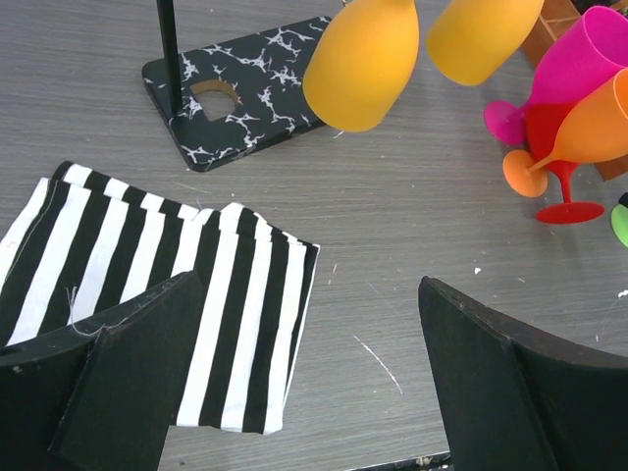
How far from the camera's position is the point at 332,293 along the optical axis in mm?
417

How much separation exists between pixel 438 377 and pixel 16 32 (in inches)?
21.14

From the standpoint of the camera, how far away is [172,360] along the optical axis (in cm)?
12.1

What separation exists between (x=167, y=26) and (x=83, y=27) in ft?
0.687

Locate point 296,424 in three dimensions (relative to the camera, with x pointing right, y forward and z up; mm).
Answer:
(-17, 368, -180)

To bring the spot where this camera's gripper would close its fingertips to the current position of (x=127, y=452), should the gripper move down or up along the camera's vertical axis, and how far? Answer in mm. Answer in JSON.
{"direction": "down", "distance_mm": 36}

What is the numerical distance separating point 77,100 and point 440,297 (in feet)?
1.450

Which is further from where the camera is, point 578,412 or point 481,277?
point 481,277

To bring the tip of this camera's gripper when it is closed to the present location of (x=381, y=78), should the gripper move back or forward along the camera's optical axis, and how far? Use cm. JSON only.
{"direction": "forward", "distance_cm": 13.3}

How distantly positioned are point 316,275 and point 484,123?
0.345m

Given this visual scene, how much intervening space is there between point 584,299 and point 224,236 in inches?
18.44

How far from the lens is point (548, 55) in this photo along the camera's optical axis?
1.485ft

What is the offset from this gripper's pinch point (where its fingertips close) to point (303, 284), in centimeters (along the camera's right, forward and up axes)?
(-0.9, 25.0, -3.2)

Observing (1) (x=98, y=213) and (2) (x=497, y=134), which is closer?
(1) (x=98, y=213)

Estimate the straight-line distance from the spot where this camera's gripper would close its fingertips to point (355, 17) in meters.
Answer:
0.210

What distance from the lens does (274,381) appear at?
356mm

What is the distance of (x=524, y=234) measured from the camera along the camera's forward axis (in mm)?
509

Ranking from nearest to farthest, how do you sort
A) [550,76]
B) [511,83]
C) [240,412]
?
[240,412], [550,76], [511,83]

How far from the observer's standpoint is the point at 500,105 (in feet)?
1.868

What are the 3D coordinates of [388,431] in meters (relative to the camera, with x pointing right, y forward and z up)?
(0.075, 0.388, -0.197)

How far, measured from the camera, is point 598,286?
514mm

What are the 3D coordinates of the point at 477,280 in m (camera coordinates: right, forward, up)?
(0.199, 0.469, -0.053)

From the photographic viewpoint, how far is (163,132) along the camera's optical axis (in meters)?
0.423

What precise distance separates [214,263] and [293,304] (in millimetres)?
89

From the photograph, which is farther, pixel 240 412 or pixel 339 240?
pixel 339 240

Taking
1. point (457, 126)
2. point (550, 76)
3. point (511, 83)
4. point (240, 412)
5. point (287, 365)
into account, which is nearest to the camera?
point (240, 412)

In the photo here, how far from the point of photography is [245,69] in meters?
0.453
